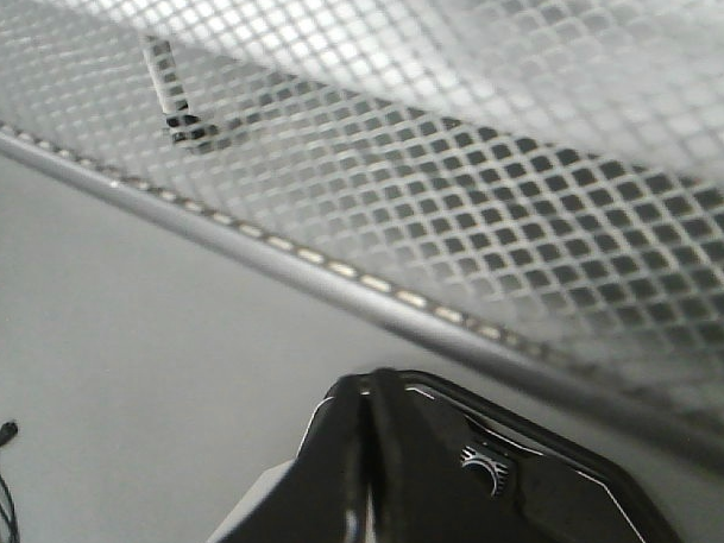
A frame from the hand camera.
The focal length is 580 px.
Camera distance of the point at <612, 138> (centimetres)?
I'd say 17.1 centimetres.

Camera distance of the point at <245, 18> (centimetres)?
I'd say 22.3 centimetres.

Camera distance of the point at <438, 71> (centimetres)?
I'd say 19.2 centimetres.

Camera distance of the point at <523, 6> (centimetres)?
I'd say 18.1 centimetres.

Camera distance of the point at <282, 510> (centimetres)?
I'd say 7.0 centimetres.

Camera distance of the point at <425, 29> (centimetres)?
I'd say 19.4 centimetres.

